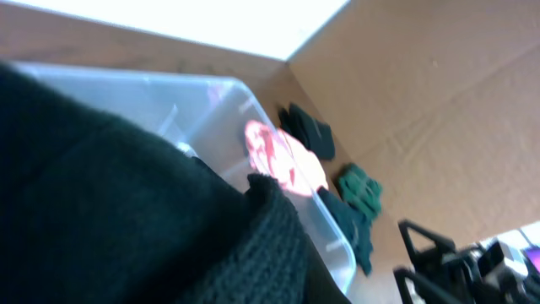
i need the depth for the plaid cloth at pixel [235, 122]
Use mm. I don't see the plaid cloth anywhere in the frame.
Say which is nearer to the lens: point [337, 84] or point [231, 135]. point [231, 135]
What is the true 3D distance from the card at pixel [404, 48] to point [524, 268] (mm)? I can't spot any card.
